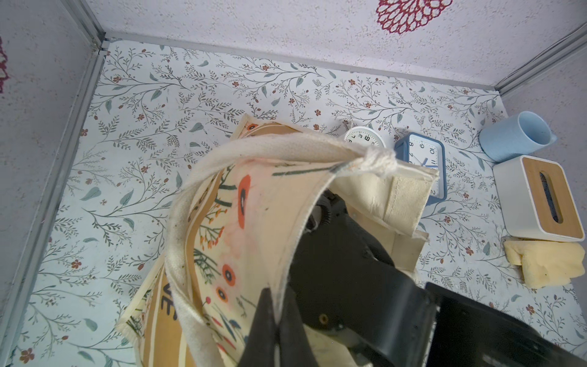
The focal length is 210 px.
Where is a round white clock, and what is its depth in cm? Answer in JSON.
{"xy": [361, 135], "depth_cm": 44.2}
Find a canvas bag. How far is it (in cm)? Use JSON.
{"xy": [243, 204], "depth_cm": 11.6}
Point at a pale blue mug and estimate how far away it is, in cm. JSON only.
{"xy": [520, 134], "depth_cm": 47.6}
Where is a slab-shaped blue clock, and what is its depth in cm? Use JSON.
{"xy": [419, 149], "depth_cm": 47.2}
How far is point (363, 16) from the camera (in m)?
0.476
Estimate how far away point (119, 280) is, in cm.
34.6
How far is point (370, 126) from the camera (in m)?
0.506
